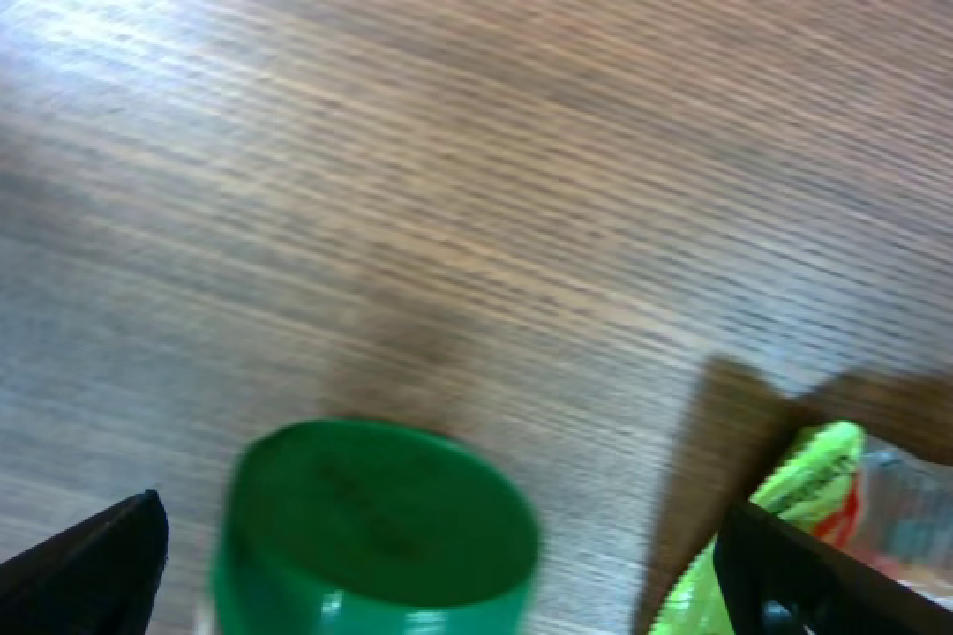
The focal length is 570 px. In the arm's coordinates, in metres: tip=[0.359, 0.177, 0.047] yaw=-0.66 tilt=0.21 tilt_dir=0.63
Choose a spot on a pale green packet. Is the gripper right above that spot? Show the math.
Pale green packet: pixel (805, 491)
Where the gripper would land: (428, 398)
Gap right in the image ≈ 0.096 m
Gap up in the image ≈ -0.021 m
Image right, in the arm's axes = (cos(yaw), sin(yaw)) = (cos(-0.66), sin(-0.66)) = (0.790, -0.613)
Image up, in the arm's axes = (-sin(yaw), cos(yaw)) = (0.613, 0.790)
Move = gap right × image right + gap up × image up = 0.096 × (0.790, -0.613) + (-0.021) × (0.613, 0.790) = (0.063, -0.075) m
New position = tip + move = (0.359, 0.177) + (0.063, -0.075) = (0.422, 0.102) m
Distance to move = √(0.063² + (-0.075)²) = 0.098 m
Lined up (within 0.02 m)? 0.098 ≥ 0.02, so no
